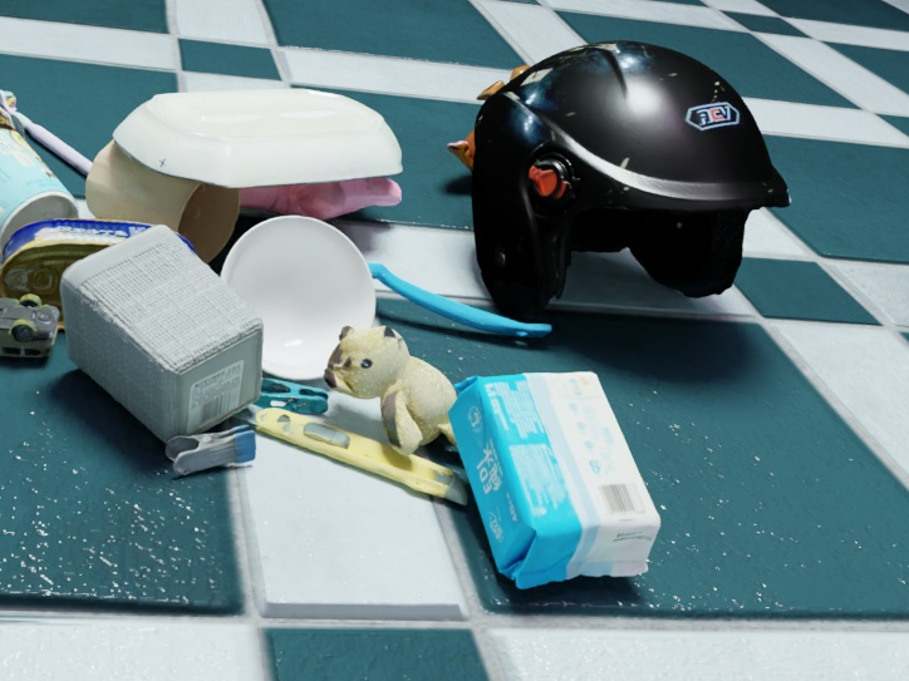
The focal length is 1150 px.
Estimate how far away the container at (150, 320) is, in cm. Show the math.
Edges: (78, 261), (234, 415)
Physical size ~ 14.5 cm
Size in the image = sqrt((234 - 78)**2 + (415 - 261)**2) = 219 px
Depth = focal length * physical size / size in the image = 1150 * 14.5 / 219 = 76.1 cm
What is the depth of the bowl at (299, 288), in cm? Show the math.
Edges: (298, 216), (298, 380)
Physical size ~ 12.1 cm
Size in the image = 380 - 216 = 164 px
Depth = focal length * physical size / size in the image = 1150 * 12.1 / 164 = 84.8 cm
